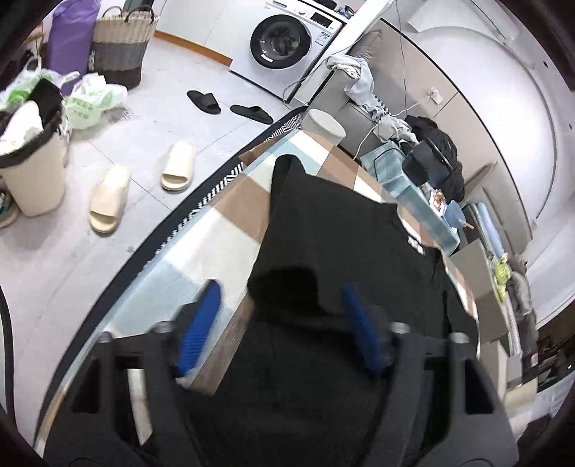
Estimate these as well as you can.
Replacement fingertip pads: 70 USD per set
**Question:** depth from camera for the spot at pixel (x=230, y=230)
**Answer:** The distance from the camera to the spot at pixel (x=230, y=230) comes out to 22.0cm.

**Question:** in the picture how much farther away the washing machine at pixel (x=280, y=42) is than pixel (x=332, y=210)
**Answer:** The offset in depth of the washing machine at pixel (x=280, y=42) relative to pixel (x=332, y=210) is 122.2cm.

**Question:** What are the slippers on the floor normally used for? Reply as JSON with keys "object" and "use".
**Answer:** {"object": "slippers", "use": "worn on the feet, usually indoors"}

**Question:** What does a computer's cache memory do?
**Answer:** It keeps frequently used data close to the processor so it can be accessed faster.

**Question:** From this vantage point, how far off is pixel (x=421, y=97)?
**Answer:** Pixel (x=421, y=97) lies at roughly 179.4cm from the camera.

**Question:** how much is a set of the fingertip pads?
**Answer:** 70 USD per set

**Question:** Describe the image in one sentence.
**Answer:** A gripper is positioned over a black garment on a checked surface, in a tiled room with household items around.

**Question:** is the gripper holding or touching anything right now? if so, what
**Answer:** Looks like dark fabric between the fingers; contact unclear

